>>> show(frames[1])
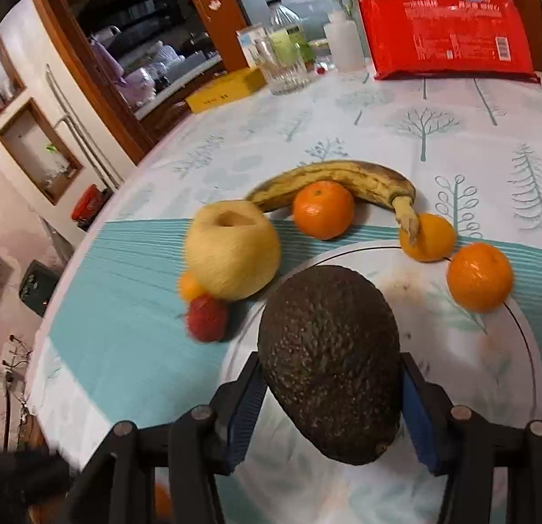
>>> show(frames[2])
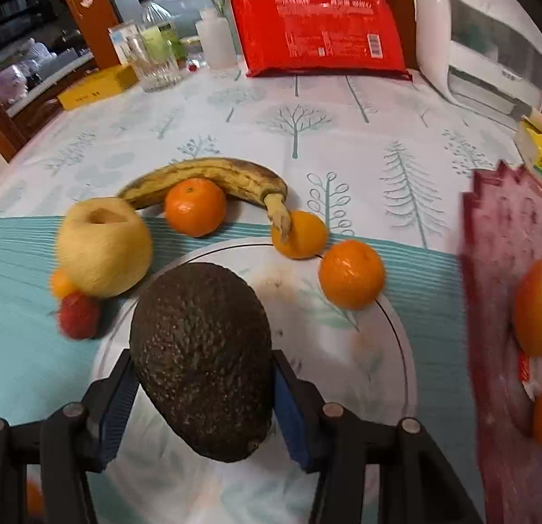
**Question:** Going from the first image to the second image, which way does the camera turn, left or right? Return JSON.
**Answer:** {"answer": "right"}

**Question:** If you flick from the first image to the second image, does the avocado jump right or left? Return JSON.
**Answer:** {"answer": "left"}

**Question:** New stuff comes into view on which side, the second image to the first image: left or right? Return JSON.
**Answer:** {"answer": "left"}

